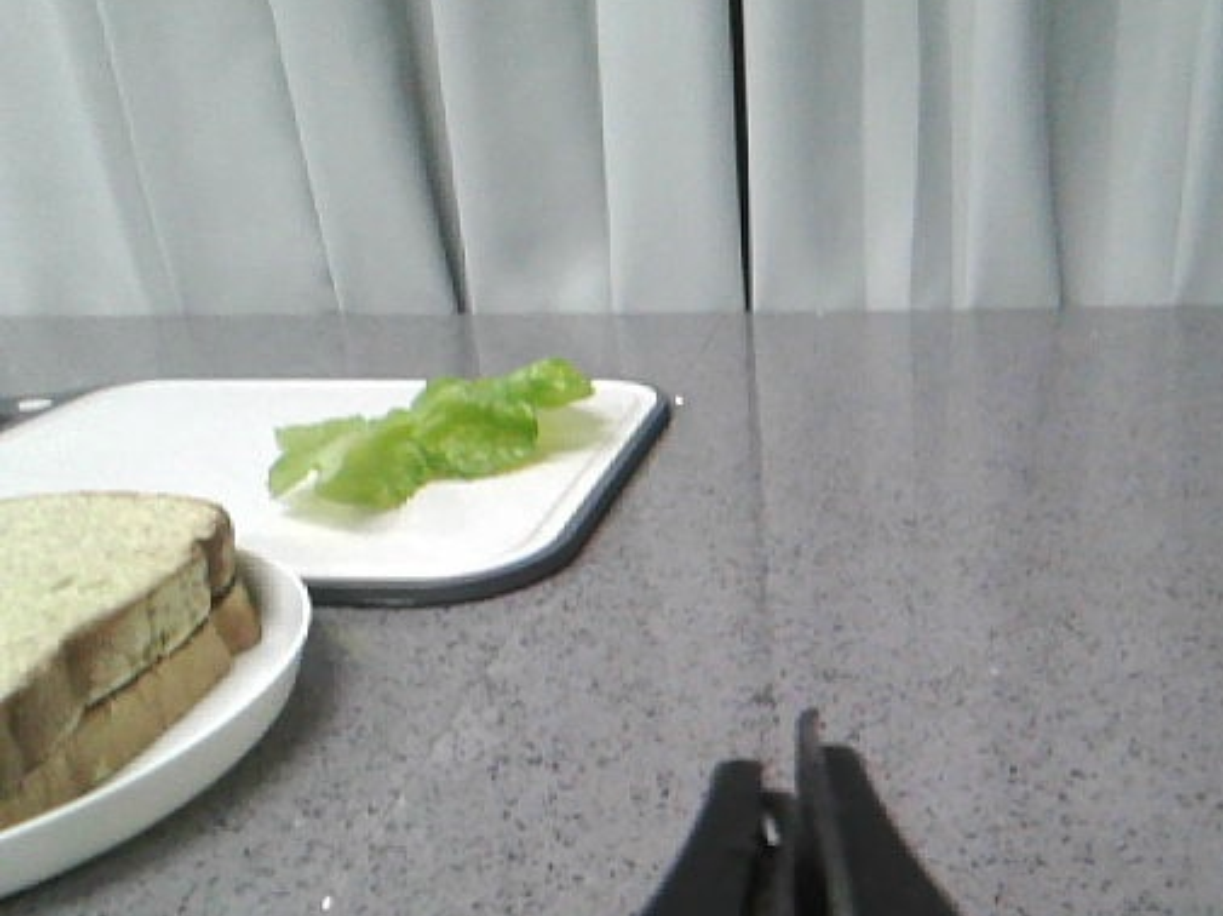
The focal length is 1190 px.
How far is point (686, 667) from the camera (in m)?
0.346
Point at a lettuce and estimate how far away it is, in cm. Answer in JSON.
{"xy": [471, 427], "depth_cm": 49.6}
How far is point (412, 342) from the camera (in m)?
0.740
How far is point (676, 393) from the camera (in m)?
0.618
